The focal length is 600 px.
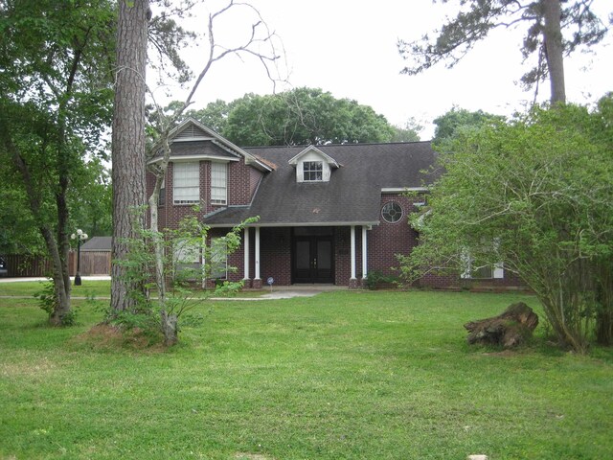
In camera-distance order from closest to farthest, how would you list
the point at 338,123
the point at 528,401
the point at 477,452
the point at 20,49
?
the point at 477,452
the point at 528,401
the point at 20,49
the point at 338,123

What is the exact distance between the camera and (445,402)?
609 cm

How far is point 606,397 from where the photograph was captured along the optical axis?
6.32 meters

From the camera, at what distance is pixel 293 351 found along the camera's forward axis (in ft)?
29.8

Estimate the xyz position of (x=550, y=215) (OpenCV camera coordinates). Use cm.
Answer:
(327, -20, 800)

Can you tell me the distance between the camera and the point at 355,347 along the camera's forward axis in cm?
951

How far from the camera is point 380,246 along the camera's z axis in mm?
23016

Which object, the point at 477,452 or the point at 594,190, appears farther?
the point at 594,190

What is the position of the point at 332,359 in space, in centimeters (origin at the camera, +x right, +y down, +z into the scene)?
(37, 182, 836)

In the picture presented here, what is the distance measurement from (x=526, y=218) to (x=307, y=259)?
1650 cm

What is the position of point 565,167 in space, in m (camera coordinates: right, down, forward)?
(3.52, -0.85, 8.09)

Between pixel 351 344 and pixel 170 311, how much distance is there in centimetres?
298

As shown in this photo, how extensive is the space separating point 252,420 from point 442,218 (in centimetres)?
433

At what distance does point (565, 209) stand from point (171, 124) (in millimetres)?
5867

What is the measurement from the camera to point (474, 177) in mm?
8328

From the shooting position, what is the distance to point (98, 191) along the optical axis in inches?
550

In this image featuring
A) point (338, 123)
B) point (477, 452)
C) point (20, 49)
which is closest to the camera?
point (477, 452)

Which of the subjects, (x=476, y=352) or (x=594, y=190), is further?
(x=476, y=352)

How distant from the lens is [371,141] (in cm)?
3944

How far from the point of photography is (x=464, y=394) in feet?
21.1

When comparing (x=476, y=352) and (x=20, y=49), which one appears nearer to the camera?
(x=476, y=352)

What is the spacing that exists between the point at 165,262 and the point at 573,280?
238 inches

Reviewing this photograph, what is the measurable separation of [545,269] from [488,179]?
147 cm
